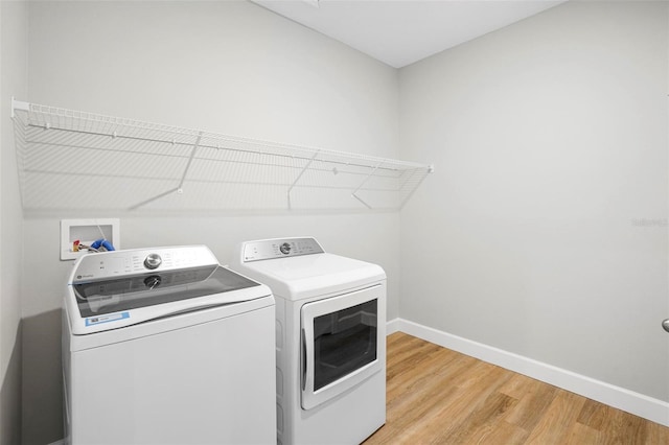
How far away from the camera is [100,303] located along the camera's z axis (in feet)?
3.53

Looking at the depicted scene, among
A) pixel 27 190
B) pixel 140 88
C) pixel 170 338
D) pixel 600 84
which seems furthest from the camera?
pixel 600 84

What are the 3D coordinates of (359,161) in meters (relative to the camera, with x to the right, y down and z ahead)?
(0.21, -0.52, 2.75)

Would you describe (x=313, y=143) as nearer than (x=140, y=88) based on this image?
No

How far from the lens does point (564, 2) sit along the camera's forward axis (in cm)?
210

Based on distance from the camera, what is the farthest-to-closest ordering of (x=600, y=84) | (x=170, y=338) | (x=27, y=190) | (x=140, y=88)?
(x=600, y=84)
(x=140, y=88)
(x=27, y=190)
(x=170, y=338)

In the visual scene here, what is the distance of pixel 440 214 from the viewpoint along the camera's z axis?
2.82 metres

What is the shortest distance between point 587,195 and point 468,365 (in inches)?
57.7

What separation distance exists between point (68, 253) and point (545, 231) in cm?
280

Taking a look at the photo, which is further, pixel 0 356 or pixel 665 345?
pixel 665 345

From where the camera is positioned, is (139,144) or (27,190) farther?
(139,144)

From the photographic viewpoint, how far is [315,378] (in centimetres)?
146

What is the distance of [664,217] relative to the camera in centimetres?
180

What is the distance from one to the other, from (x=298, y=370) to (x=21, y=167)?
4.81 feet

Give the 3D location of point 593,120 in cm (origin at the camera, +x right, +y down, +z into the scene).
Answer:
(162, -64, 202)

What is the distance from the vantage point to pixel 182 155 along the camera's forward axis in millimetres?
1823

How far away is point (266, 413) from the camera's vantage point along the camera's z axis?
126cm

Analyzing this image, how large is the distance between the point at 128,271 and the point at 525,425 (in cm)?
221

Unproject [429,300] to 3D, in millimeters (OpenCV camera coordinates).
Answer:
(856, 705, 2920)

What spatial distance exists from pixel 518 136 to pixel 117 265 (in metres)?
2.60

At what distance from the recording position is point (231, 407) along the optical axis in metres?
1.16

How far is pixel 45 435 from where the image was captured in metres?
1.49

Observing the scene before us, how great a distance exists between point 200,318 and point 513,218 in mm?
2230
